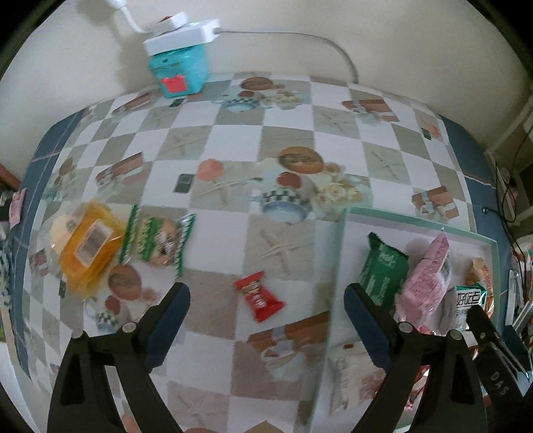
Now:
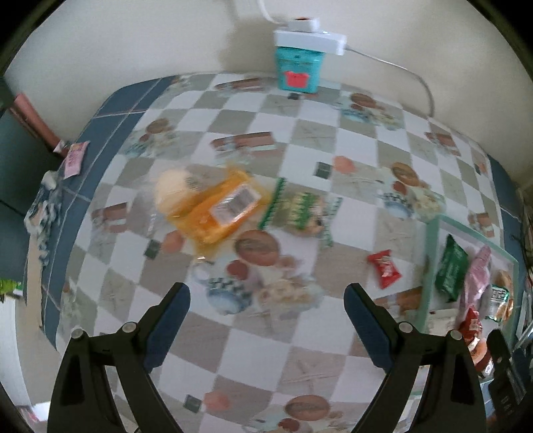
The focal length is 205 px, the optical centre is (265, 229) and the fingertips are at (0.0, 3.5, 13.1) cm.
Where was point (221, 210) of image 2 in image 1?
[82, 252]
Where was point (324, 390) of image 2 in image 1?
[215, 425]
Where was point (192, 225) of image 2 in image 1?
[66, 268]
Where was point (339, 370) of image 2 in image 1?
[225, 408]
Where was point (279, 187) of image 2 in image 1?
[132, 216]
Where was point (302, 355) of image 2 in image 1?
[181, 391]
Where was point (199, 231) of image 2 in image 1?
[72, 273]
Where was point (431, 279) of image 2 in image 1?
[337, 302]
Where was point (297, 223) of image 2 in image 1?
[142, 255]
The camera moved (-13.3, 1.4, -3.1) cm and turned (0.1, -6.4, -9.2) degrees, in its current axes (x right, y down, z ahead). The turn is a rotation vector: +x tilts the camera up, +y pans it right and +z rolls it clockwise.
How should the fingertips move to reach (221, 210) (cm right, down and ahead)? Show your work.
Match in image 1: (82, 252)
Lens distortion: too large to triangulate
Depth by eye ≈ 20.0 cm
Right of the camera = (x − centre x) × depth ÷ focal length = (221 − 265) × 20.0 ÷ 205 = -4.3 cm
Down from the camera = (y − centre y) × depth ÷ focal length = (210 − 229) × 20.0 ÷ 205 = -1.9 cm
From the fingertips = (right, down, depth) − fingertips = (-4.3, -1.9, 20.0) − (0.0, 3.5, 13.1) = (-4.3, -5.4, 6.9) cm
Would closing now pinch that exact spot? no
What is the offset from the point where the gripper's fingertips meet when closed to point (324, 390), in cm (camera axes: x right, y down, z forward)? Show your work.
Match in image 1: (215, 425)
Lens distortion: too large to triangulate
Depth by eye ≈ 16.9 cm
Right of the camera ≈ 6.6 cm
Down from the camera ≈ 18.0 cm
From the fingertips = (right, down, depth) − fingertips = (6.6, 18.0, 16.9) − (0.0, 3.5, 13.1) = (6.6, 14.5, 3.8) cm
Would closing now pinch that exact spot? no
